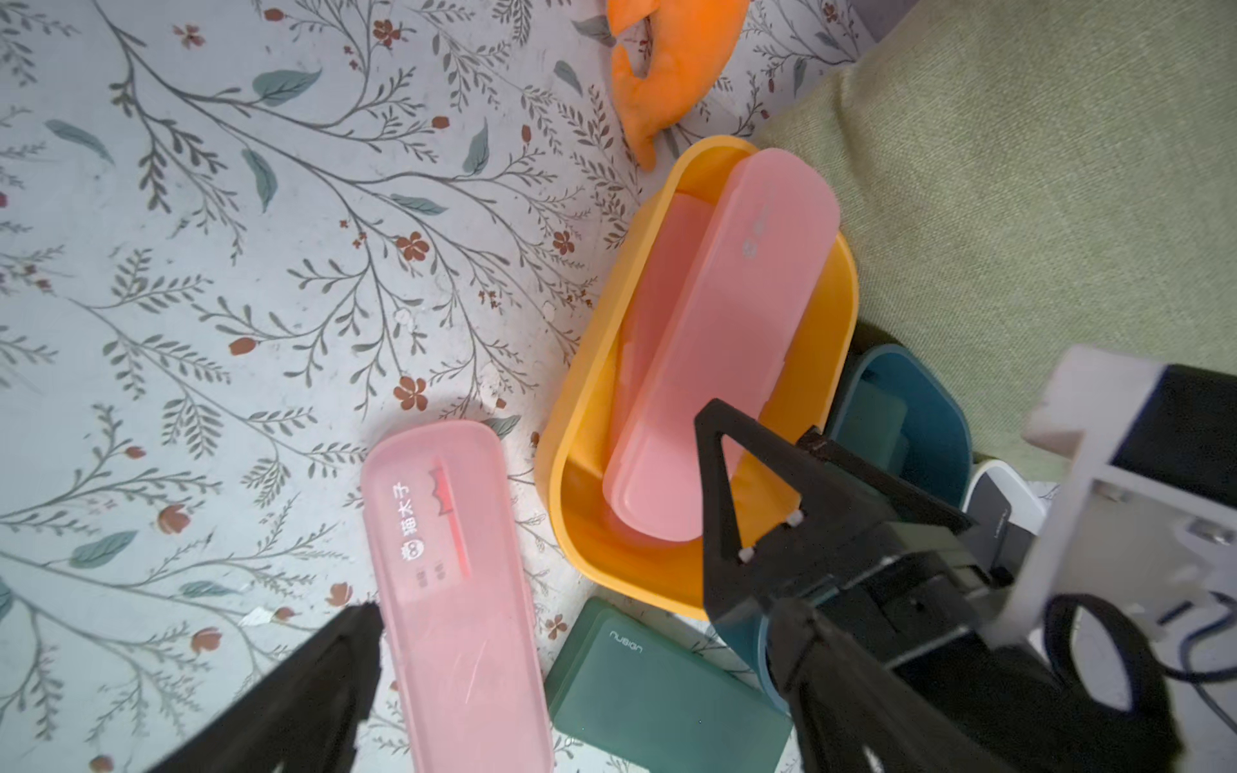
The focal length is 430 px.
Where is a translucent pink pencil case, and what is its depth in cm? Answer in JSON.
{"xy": [762, 253], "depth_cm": 23.8}
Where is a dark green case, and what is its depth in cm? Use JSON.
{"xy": [638, 696], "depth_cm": 26.8}
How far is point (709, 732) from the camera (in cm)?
29.2
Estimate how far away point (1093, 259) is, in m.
0.218
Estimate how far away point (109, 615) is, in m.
0.189
